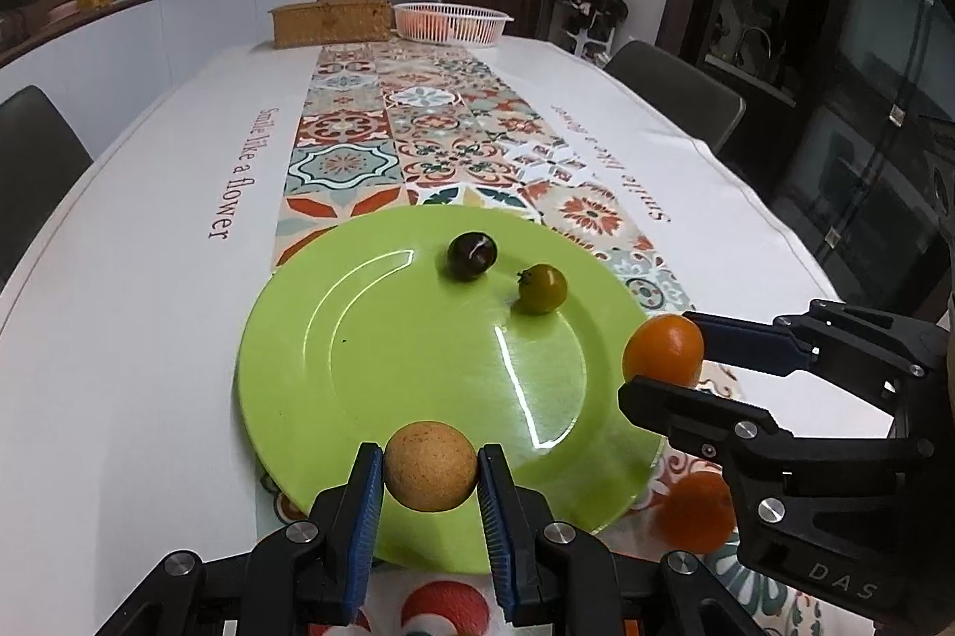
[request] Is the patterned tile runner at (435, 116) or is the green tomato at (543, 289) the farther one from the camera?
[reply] the patterned tile runner
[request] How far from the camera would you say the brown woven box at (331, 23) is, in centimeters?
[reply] roughly 65.5cm
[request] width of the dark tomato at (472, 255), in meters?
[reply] roughly 0.032m
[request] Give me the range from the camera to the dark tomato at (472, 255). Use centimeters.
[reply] roughly 23.2cm
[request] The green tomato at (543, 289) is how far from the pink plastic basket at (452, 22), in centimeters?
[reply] roughly 80.6cm
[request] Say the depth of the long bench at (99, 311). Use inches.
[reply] roughly 8.9in
